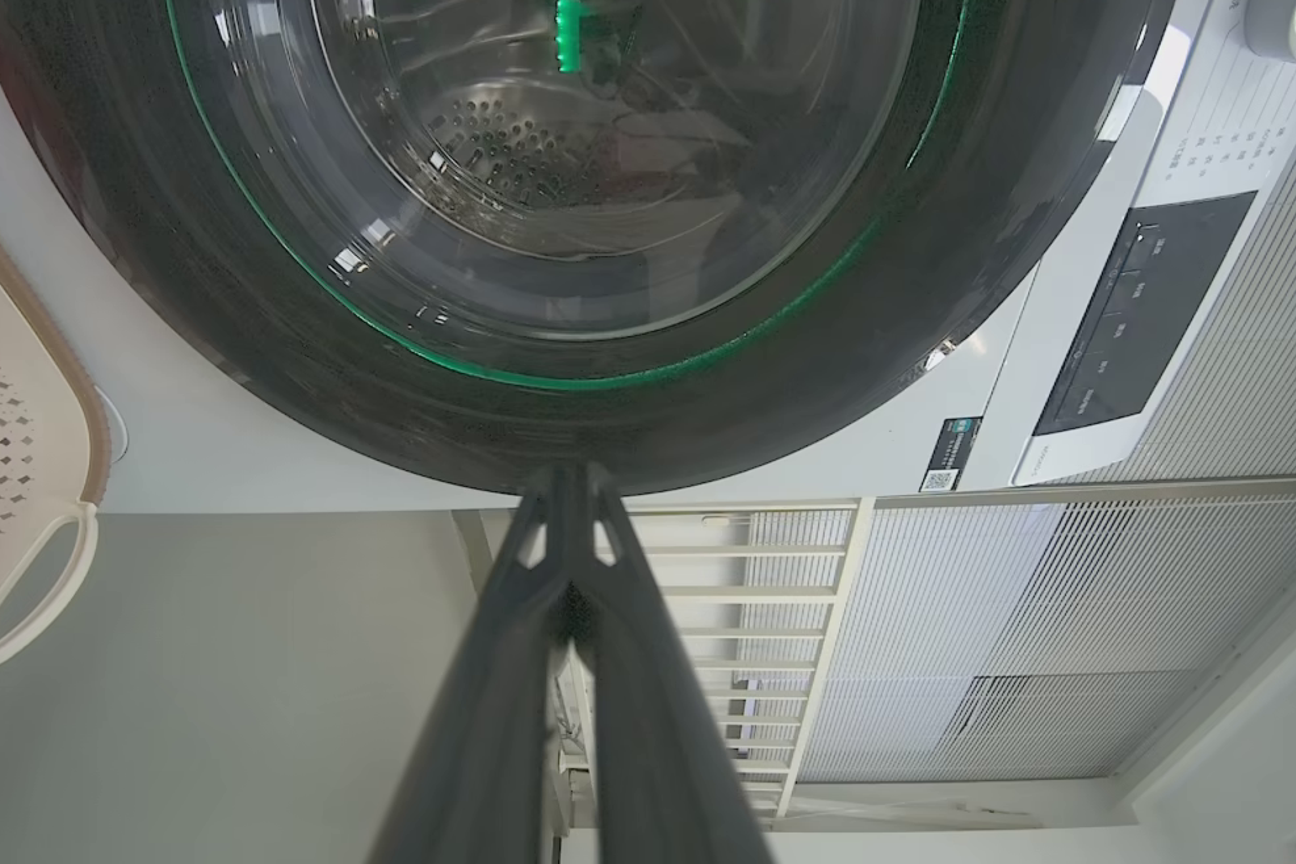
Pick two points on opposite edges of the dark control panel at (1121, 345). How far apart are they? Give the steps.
Actual size ≈ 15.6 cm
Edge pixels: (1080, 429), (1194, 200)
Apparent size = √((1194 - 1080)² + (429 - 200)²) = 256 px
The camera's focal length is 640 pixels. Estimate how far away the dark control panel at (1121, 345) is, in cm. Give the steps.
Depth = focal length · actual size / apparent size = 640 · 15.6 / 256 = 39.0 cm
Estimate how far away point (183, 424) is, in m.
0.44
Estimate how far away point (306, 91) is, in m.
0.33
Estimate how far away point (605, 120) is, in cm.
35.3
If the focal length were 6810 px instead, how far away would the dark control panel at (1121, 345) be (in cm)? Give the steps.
Depth = focal length · actual size / apparent size = 6810 · 15.6 / 256 = 415.0 cm
